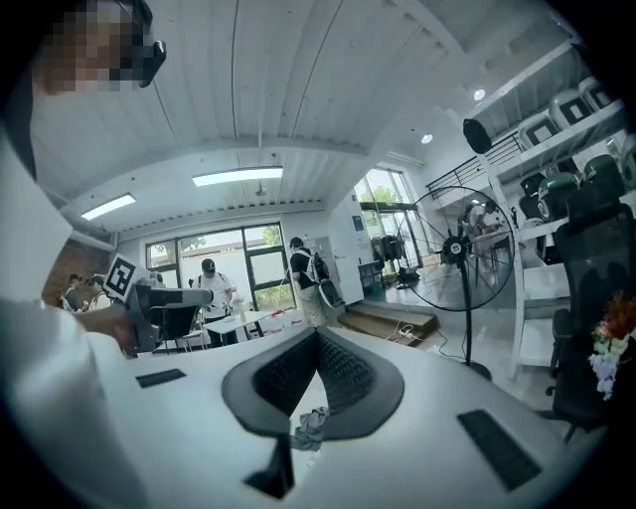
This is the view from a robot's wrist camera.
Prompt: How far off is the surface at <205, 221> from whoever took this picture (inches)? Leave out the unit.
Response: 117.1

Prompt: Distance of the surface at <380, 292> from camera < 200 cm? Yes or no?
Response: no

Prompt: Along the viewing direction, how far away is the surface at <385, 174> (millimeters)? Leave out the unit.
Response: 5838

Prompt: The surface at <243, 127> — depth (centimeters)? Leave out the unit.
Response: 137.6

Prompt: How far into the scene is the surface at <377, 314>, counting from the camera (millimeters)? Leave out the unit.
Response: 2364

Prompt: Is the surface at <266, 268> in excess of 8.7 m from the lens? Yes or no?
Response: no

